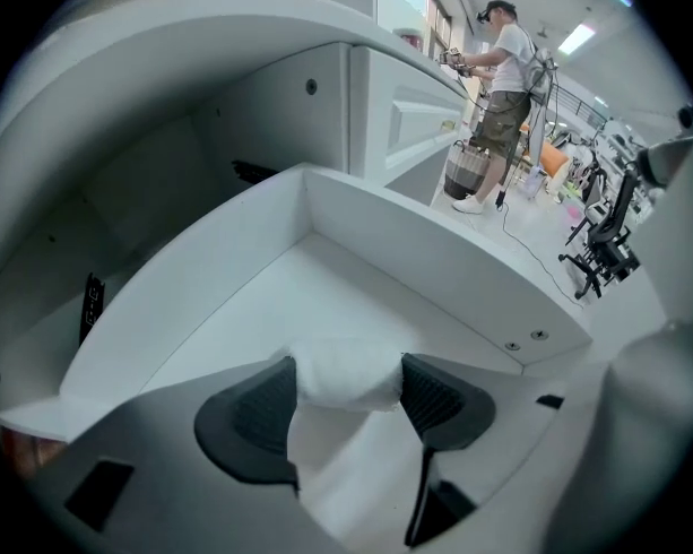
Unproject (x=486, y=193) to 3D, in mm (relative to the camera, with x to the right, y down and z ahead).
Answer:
(1121, -667, 1056)

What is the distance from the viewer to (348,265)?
0.562 ft

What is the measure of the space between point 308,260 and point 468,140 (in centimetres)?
159.7

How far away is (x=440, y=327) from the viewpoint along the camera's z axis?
0.134m

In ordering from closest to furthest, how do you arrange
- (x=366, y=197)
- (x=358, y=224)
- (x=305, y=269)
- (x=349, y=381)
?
1. (x=349, y=381)
2. (x=366, y=197)
3. (x=358, y=224)
4. (x=305, y=269)

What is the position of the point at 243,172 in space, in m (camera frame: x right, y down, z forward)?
(-0.199, -0.202, 0.270)

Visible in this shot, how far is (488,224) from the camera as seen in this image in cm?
113.9

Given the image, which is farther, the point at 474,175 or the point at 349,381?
the point at 474,175

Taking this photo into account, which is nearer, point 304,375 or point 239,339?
point 304,375

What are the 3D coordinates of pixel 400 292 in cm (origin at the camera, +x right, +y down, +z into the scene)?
(5.0, 1.4, 15.3)

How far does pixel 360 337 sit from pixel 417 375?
0.227 ft

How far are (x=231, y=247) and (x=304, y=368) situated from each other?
0.119 meters

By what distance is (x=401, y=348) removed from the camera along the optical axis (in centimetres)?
12.6

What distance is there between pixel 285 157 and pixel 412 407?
266mm

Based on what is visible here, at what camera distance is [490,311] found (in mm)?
108

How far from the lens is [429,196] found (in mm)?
654

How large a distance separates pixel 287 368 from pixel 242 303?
10.8 cm

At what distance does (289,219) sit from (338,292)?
9.0 centimetres

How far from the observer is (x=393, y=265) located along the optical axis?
0.149 meters

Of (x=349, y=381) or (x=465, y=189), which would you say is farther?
(x=465, y=189)

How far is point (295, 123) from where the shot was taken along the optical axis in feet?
0.447

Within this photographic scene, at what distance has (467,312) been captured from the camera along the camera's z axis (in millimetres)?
124

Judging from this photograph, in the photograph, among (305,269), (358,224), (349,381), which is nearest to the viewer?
(349,381)
